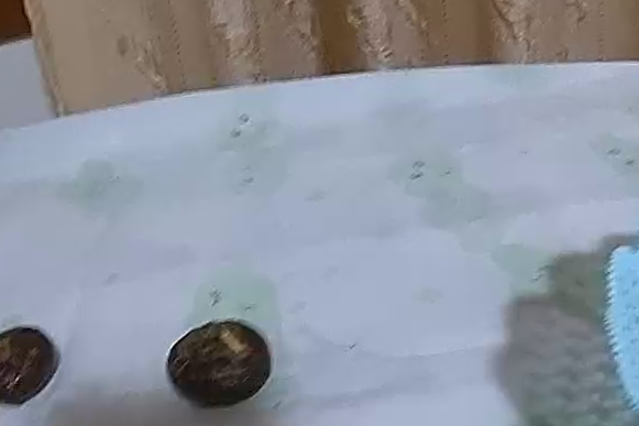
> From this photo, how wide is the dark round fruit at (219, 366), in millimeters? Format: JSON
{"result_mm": 40}
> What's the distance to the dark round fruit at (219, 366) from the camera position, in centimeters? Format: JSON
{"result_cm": 25.8}
